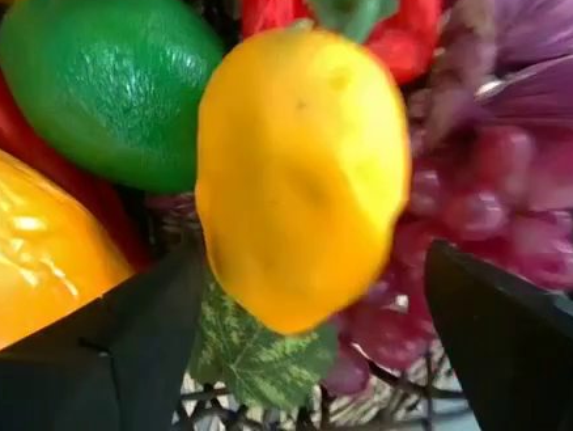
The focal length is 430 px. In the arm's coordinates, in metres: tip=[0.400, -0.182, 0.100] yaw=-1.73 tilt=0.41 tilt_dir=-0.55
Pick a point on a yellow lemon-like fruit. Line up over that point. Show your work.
Yellow lemon-like fruit: pixel (298, 174)
Spot straight below the gripper: (323, 264)
Error right in the picture ≈ -0.010 m
Error up in the picture ≈ 0.022 m
Picture right, in the arm's axes = (cos(yaw), sin(yaw)) = (cos(-1.73), sin(-1.73)) = (-0.159, -0.987)
Picture up, in the arm's axes = (-sin(yaw), cos(yaw)) = (0.987, -0.159)
Move = error right · picture right + error up · picture up = -0.010 · (-0.159, -0.987) + 0.022 · (0.987, -0.159) = (0.023, 0.006) m
New position = tip + move = (0.400, -0.182) + (0.023, 0.006) = (0.423, -0.176) m
Distance to move = √(0.023² + 0.006²) = 0.024 m
Lined up before the move (within 0.02 m)? 0.024 ≥ 0.02, so no
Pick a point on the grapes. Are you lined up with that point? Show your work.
Grapes: pixel (482, 195)
Spot straight below the gripper: (323, 264)
Error right in the picture ≈ 0.047 m
Error up in the picture ≈ 0.018 m
Picture right, in the arm's axes = (cos(yaw), sin(yaw)) = (cos(-1.73), sin(-1.73)) = (-0.159, -0.987)
Picture up, in the arm's axes = (-sin(yaw), cos(yaw)) = (0.987, -0.159)
Move = error right · picture right + error up · picture up = 0.047 · (-0.159, -0.987) + 0.018 · (0.987, -0.159) = (0.010, -0.049) m
New position = tip + move = (0.400, -0.182) + (0.010, -0.049) = (0.410, -0.231) m
Distance to move = √(0.010² + (-0.049)²) = 0.050 m
Lined up (within 0.02 m)? 0.050 ≥ 0.02, so no
